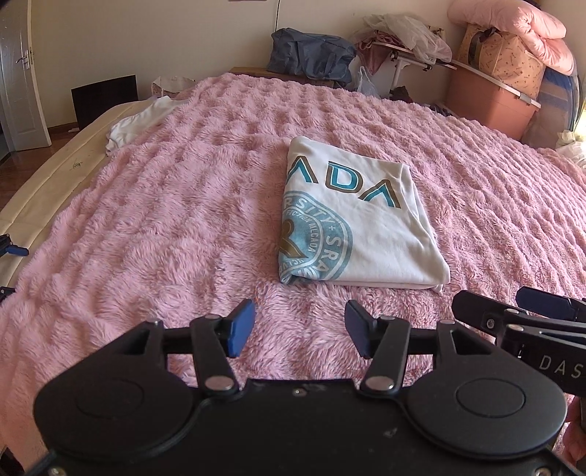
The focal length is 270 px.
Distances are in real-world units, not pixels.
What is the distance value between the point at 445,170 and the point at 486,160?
239 mm

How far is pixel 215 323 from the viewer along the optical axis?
93mm

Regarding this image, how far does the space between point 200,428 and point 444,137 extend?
91.0 centimetres

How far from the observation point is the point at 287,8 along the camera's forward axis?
1.279 meters

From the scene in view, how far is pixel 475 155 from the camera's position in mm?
681

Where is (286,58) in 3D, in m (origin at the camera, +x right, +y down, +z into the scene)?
(-0.083, -1.060, 1.347)

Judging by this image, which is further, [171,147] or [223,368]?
[171,147]

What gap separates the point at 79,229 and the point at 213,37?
168.3cm

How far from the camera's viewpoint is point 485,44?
0.966m

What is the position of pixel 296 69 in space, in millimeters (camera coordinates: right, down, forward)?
(-29, -1002, 1388)

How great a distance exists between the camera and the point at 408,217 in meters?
0.404

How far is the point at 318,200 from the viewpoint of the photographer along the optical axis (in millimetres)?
417

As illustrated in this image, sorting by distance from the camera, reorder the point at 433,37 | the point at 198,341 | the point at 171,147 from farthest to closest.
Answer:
1. the point at 433,37
2. the point at 171,147
3. the point at 198,341

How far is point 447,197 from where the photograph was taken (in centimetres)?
52.6

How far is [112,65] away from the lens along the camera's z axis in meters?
1.368

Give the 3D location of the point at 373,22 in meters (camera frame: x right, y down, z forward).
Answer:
(0.417, -1.253, 1.165)

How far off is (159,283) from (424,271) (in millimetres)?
352

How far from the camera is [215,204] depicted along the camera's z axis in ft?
1.374

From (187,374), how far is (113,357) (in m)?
0.203

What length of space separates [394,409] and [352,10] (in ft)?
6.410

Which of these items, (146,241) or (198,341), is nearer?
(198,341)

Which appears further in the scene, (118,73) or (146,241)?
(118,73)

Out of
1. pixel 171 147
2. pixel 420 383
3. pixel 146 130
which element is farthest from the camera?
pixel 146 130
